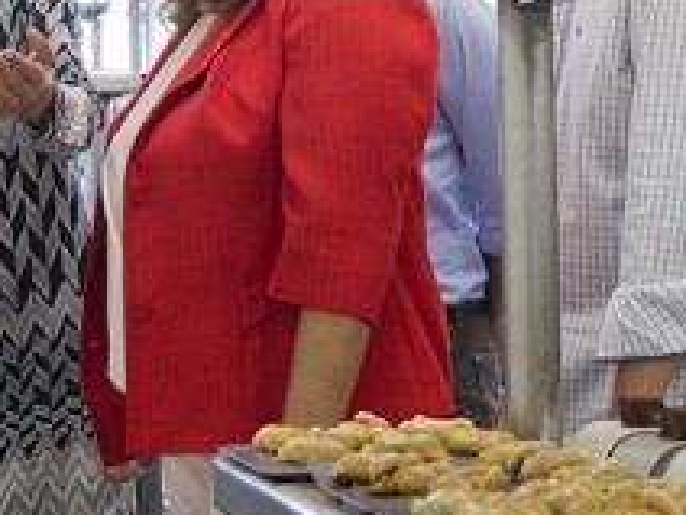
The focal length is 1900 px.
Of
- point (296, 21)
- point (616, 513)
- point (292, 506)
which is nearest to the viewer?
point (616, 513)

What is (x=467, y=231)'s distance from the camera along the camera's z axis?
2.23 meters

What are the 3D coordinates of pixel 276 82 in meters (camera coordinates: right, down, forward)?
(-0.07, -0.17, 1.90)

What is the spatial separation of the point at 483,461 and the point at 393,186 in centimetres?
53

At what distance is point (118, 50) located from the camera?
5.83m

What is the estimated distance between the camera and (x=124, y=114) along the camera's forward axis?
80.8 inches

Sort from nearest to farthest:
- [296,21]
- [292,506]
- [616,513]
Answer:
[616,513], [292,506], [296,21]

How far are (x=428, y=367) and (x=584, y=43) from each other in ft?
1.27

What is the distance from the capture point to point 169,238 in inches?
74.6

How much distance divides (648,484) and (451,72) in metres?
1.06

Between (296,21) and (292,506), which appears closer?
(292,506)

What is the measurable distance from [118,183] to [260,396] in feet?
0.90

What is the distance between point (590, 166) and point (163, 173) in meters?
0.47

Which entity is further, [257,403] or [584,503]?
[257,403]

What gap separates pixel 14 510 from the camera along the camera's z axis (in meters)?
2.26

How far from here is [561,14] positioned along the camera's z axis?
2.11 metres

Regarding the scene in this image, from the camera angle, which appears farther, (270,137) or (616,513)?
(270,137)

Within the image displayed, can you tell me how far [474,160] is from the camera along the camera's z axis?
7.30 ft

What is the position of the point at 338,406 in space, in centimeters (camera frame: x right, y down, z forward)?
(0, 14, 184)

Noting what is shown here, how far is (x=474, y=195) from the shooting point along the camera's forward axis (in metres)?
2.26

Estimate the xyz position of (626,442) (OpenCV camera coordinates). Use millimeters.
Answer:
(213, 139, 1438)

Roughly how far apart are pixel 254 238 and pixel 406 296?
174 millimetres

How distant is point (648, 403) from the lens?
1.51 metres
